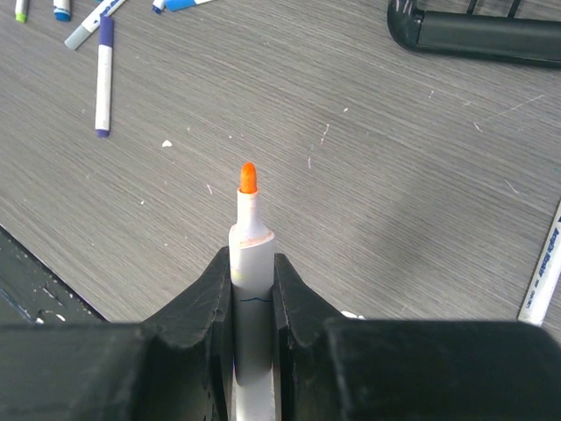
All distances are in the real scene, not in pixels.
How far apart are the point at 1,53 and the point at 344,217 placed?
0.46m

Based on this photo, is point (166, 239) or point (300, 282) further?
point (166, 239)

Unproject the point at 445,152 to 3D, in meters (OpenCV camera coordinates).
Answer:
(0.120, -0.043, 0.283)

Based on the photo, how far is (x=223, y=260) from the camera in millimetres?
128

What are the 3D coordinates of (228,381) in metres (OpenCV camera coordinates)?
(-0.013, 0.043, 0.094)

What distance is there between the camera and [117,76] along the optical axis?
382 mm

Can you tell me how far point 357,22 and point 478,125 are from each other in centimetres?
12.3

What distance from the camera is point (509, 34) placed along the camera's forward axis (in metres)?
0.25

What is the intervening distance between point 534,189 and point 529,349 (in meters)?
0.28

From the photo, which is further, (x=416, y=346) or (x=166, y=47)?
(x=166, y=47)

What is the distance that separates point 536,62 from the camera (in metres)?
0.26

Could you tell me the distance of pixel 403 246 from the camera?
0.955 feet

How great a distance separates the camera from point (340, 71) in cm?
30.8

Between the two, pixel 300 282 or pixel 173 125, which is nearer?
pixel 300 282

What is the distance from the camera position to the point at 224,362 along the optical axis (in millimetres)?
87

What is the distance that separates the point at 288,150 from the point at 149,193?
147mm

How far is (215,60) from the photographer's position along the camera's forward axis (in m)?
0.34

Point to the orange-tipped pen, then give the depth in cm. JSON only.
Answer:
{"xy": [248, 206], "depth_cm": 10.0}
